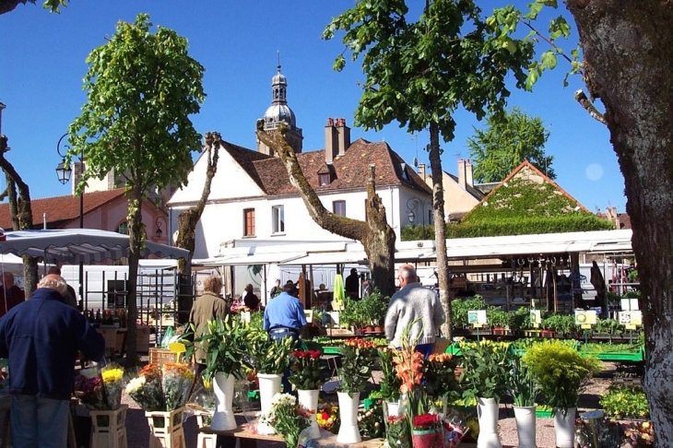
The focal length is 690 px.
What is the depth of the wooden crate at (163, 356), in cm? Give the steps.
Endpoints: (148, 352), (178, 356)
Real span ~ 36.5 cm
Span in pixels = sqrt((178 - 148)**2 + (356 - 352)**2) = 30 px
Depth = focal length * real span / span in pixels = 690 * 36.5 / 30 = 839.5 cm
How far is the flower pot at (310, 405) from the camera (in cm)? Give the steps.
Endpoints: (310, 389), (310, 438)
Real span ~ 36.5 cm
Span in pixels = 438 - 389 = 49 px
Depth = focal length * real span / span in pixels = 690 * 36.5 / 49 = 514.0 cm
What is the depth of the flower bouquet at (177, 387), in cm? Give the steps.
Endpoints: (170, 363), (170, 411)
Real span ~ 37.5 cm
Span in pixels = 411 - 363 = 48 px
Depth = focal length * real span / span in pixels = 690 * 37.5 / 48 = 539.1 cm
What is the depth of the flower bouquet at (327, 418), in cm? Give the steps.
Endpoints: (329, 403), (329, 431)
Real span ~ 21.3 cm
Span in pixels = 431 - 403 = 28 px
Depth = focal length * real span / span in pixels = 690 * 21.3 / 28 = 524.9 cm
